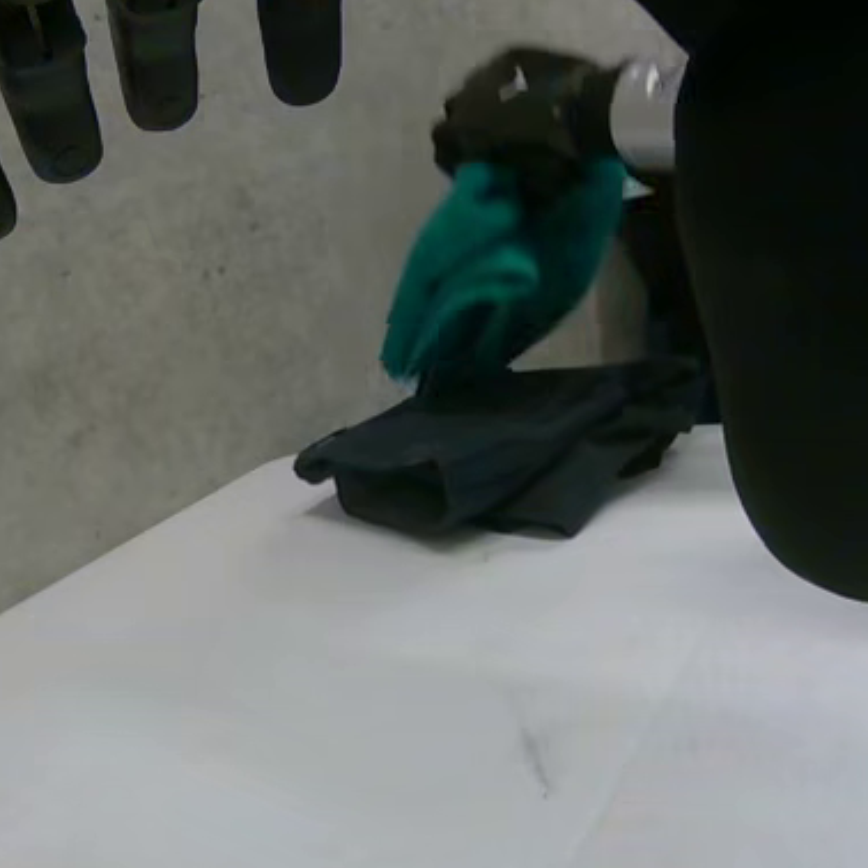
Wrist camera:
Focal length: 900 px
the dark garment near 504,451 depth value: 22.4 in
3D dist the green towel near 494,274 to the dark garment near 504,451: 5.0 in
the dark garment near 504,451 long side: 11.0 in
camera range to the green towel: 24.2 in
